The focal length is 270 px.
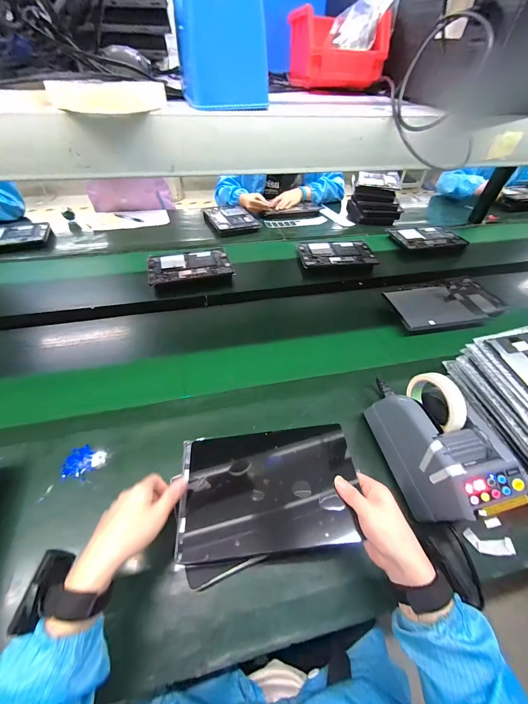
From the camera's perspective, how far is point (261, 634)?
1.178 ft

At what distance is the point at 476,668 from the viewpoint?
0.896ft

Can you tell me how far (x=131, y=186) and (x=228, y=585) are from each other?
4.621ft

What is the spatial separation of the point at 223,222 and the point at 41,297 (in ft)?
2.30

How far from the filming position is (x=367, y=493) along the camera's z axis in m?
0.38

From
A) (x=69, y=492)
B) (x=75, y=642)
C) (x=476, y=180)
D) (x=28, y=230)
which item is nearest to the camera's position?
(x=75, y=642)

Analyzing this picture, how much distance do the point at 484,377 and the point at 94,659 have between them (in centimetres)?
70.9

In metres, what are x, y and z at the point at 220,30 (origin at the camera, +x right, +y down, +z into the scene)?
(-0.035, -0.262, 0.223)

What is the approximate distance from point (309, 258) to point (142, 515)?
2.801 ft

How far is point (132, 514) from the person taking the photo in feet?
1.09

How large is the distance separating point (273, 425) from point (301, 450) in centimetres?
35.6

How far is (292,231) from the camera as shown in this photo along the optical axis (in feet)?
3.79

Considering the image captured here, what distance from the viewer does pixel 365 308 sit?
871 mm

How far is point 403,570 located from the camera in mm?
315

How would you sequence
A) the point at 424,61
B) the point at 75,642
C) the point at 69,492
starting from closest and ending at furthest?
the point at 75,642 → the point at 424,61 → the point at 69,492

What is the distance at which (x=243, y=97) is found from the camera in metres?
0.26

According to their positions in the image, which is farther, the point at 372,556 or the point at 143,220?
the point at 143,220

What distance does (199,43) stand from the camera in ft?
0.74

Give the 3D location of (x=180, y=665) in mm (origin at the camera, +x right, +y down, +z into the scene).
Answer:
(-103, 386, 336)

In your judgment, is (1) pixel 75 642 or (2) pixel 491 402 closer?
(1) pixel 75 642

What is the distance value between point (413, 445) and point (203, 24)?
536 millimetres

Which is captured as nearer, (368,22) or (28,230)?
(368,22)

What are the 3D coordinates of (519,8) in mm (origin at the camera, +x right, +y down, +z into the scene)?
(223, -299, 237)
